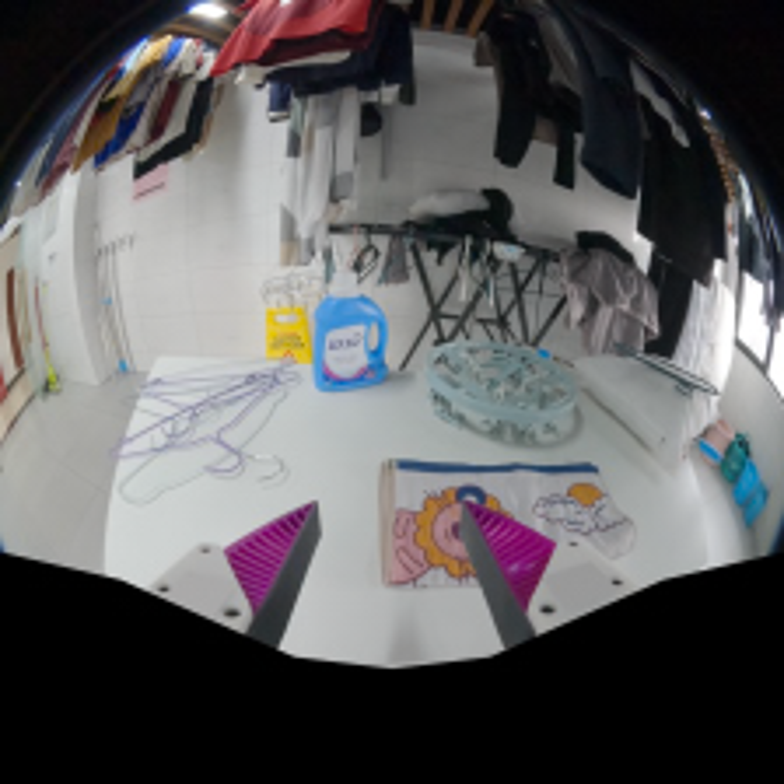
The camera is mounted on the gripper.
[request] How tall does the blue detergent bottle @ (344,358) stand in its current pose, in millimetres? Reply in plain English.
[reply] Its top is 209 mm up.
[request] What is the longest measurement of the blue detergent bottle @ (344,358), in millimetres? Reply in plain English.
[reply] Estimated 218 mm.
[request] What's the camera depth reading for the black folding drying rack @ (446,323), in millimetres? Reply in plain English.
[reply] Depth: 1644 mm.
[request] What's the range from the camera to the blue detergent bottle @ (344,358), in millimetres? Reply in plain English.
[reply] It's 583 mm away.
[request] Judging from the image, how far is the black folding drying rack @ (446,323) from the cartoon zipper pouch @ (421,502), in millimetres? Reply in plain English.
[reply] Roughly 1396 mm.
